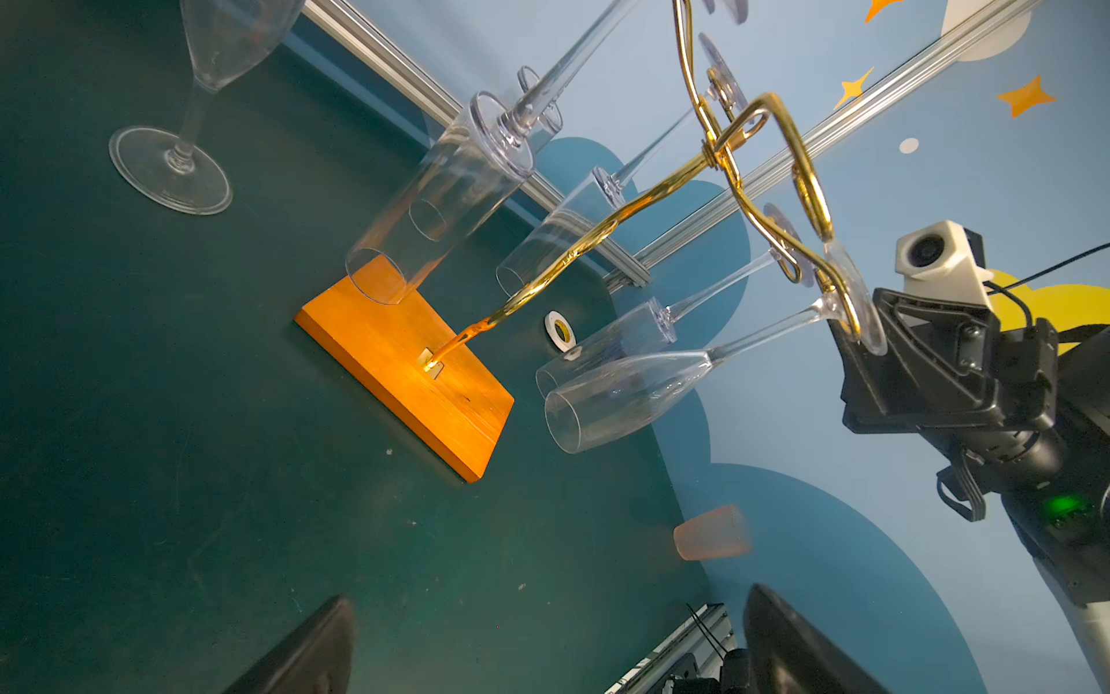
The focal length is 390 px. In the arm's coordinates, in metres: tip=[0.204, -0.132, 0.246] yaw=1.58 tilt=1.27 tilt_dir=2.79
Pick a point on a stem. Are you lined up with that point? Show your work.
Stem: at (179, 157)
Spot straight below the gripper: (226, 666)
Error right in the image ≈ -0.155 m
Error up in the image ≈ 0.290 m
Image right, in the arm's axes = (cos(yaw), sin(yaw)) = (cos(1.58), sin(1.58)) = (-0.009, 1.000)
Image up, in the arm's axes = (-sin(yaw), cos(yaw)) = (-1.000, -0.009)
Move = error right * image right + error up * image up = -0.155 * (-0.009, 1.000) + 0.290 * (-1.000, -0.009) = (-0.289, -0.158) m
Target = tip + move = (0.204, -0.132) + (-0.289, -0.158) = (-0.085, -0.290) m
Length of the move = sqrt((-0.289)^2 + (-0.158)^2) = 0.329 m
Lined up (within 0.02 m)? 0.329 >= 0.02, so no
